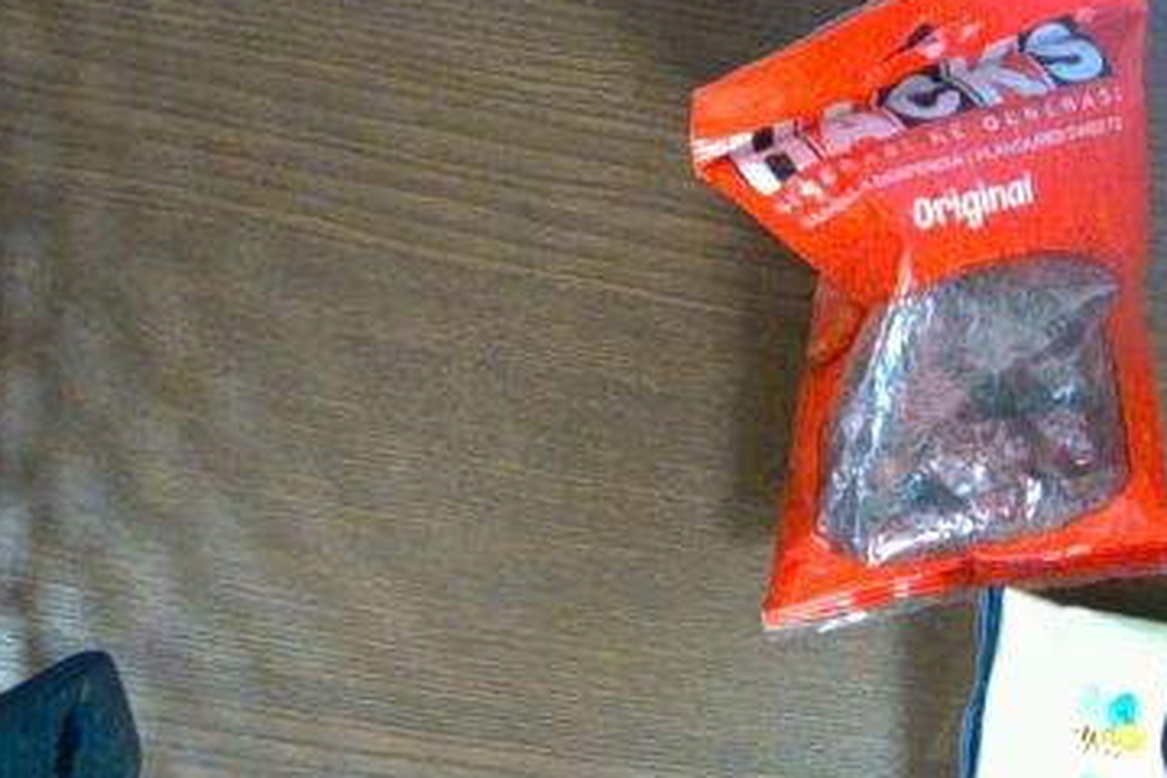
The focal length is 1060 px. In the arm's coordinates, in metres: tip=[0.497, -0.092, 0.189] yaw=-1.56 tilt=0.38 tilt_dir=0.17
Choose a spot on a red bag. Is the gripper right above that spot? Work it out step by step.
Red bag: at (925, 141)
Going straight down, the gripper lands at: (697, 398)
Gap right in the picture ≈ 0.049 m
Gap up in the picture ≈ 0.063 m
Picture right, in the arm's axes = (cos(yaw), sin(yaw)) = (cos(-1.56), sin(-1.56)) = (0.011, -1.000)
Picture up, in the arm's axes = (-sin(yaw), cos(yaw)) = (1.000, 0.011)
Move = gap right × picture right + gap up × picture up = 0.049 × (0.011, -1.000) + 0.063 × (1.000, 0.011) = (0.064, -0.048) m
Target = tip + move = (0.497, -0.092) + (0.064, -0.048) = (0.561, -0.140) m
Distance to move = √(0.064² + (-0.048)²) = 0.080 m
Lined up (within 0.02 m)? 0.080 ≥ 0.02, so no
